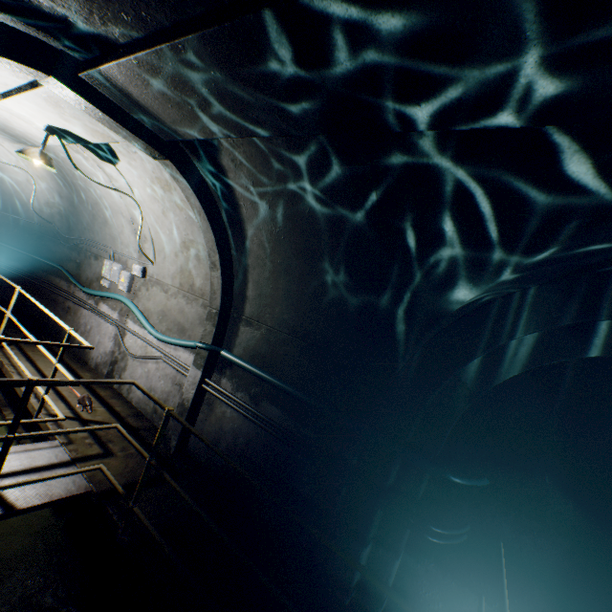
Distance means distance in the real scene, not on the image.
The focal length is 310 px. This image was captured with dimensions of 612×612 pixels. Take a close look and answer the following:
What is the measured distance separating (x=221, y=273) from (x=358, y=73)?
3.19 meters

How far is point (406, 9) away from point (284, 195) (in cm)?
205

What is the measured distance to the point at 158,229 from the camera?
5.30 metres

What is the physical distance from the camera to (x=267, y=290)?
412 centimetres

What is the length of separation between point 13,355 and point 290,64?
6.30 meters

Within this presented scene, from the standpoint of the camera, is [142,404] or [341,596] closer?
[341,596]

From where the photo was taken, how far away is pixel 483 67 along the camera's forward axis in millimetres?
1266

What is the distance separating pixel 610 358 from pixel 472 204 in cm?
211

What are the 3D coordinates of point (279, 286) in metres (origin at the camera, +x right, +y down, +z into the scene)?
(-0.34, -0.25, 3.96)

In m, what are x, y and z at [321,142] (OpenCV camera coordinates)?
(0.12, -1.25, 2.34)

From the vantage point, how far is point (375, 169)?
2311 mm

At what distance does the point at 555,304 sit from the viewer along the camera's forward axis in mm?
2697

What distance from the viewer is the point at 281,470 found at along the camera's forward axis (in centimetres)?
377

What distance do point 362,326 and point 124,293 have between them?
532 cm

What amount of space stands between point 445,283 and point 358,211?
0.99m

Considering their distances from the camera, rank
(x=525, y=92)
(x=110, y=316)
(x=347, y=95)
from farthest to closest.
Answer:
(x=110, y=316)
(x=347, y=95)
(x=525, y=92)

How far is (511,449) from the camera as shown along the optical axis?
2998mm

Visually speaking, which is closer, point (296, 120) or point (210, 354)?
point (296, 120)

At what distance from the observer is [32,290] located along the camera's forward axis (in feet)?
25.8

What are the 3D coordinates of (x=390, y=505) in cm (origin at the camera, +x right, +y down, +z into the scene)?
(88, 206, 316)

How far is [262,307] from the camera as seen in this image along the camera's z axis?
13.9 feet

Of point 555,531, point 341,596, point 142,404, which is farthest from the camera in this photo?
point 142,404

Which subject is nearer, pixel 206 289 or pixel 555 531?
pixel 555 531
